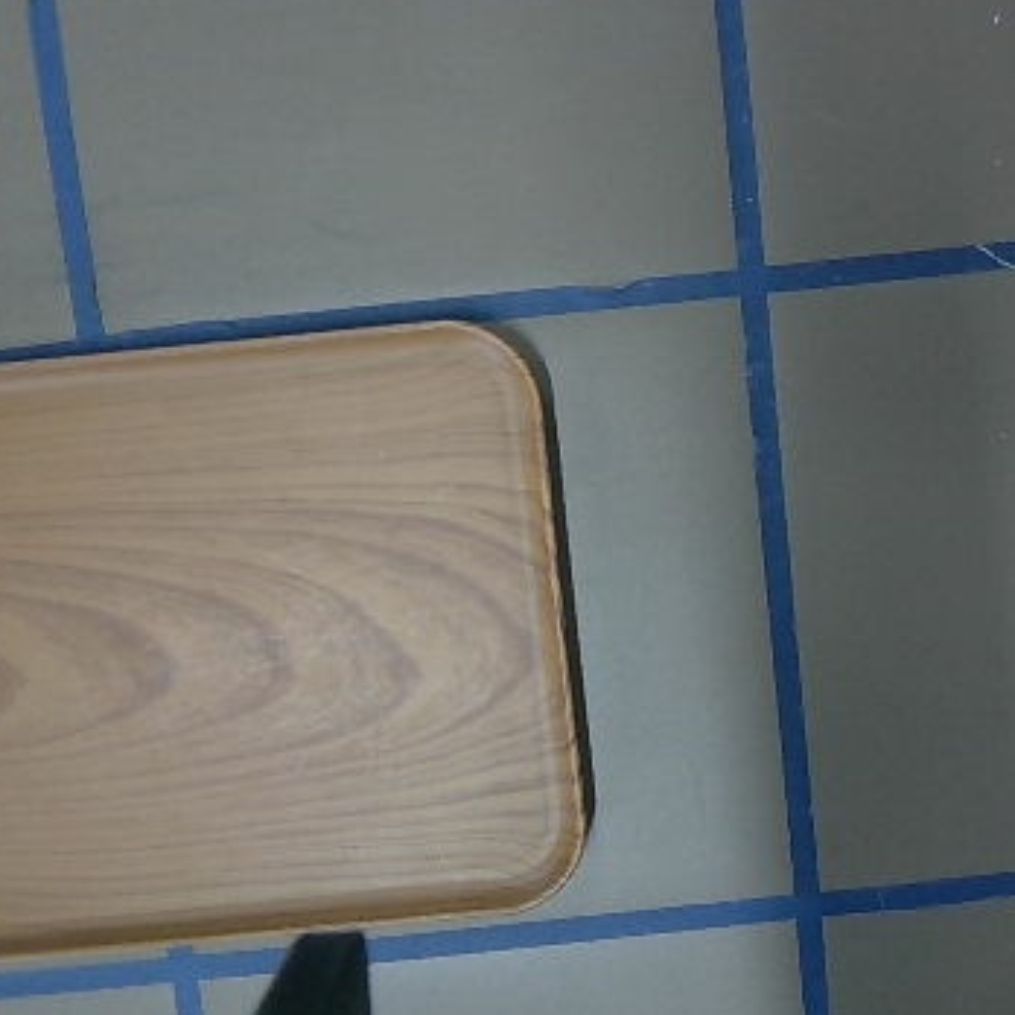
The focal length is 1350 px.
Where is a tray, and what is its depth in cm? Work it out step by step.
Location: (138, 646)
Opposite edges: (121, 353), (175, 937)
Span in pixels = √((175 - 121)² + (937 - 353)²) = 586 px
Actual span ≈ 22.5 cm
Depth = focal length · actual span / span in pixels = 1350 · 22.5 / 586 = 51.8 cm
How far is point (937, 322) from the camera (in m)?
0.498
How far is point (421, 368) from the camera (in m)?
0.498
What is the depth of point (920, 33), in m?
0.486
